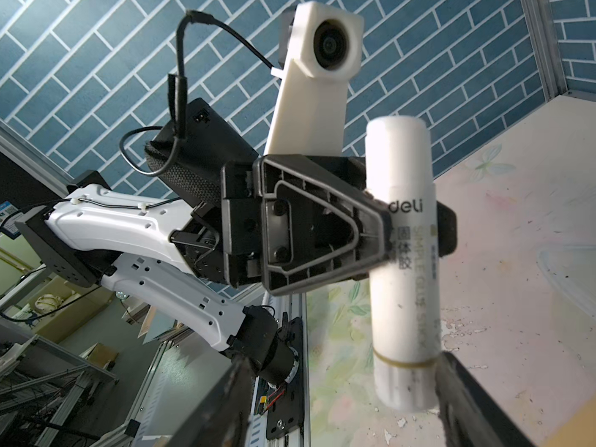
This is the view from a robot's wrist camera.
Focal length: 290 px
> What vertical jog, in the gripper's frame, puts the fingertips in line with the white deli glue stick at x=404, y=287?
up by 0.020 m
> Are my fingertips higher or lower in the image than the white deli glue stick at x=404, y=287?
lower
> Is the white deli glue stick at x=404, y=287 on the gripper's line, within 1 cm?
no
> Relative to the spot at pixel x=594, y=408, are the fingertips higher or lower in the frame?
higher
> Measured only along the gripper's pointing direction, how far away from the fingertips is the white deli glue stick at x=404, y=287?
0.013 m
